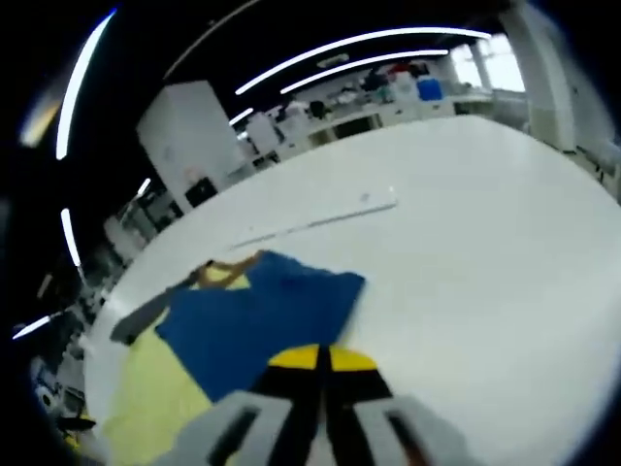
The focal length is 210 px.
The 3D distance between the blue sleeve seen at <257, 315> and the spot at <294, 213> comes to 202 mm.
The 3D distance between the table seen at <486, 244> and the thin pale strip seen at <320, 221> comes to 204 mm.
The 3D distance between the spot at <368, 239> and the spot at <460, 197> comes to 127 mm.
